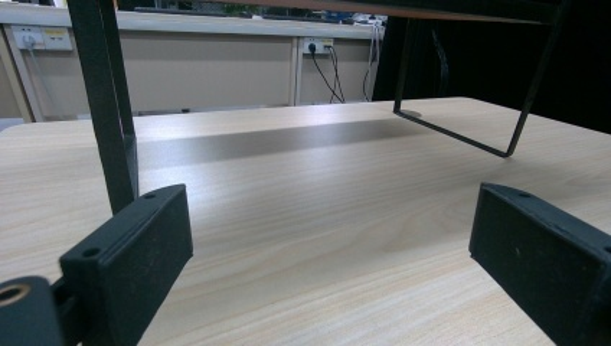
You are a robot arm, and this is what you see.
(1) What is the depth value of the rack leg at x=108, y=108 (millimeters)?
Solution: 120 mm.
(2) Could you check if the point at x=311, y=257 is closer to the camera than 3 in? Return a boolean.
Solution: False
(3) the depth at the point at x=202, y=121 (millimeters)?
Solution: 363 mm.
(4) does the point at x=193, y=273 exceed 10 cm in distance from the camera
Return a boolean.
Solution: True
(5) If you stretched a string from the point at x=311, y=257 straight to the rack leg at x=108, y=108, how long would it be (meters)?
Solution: 0.114 m.
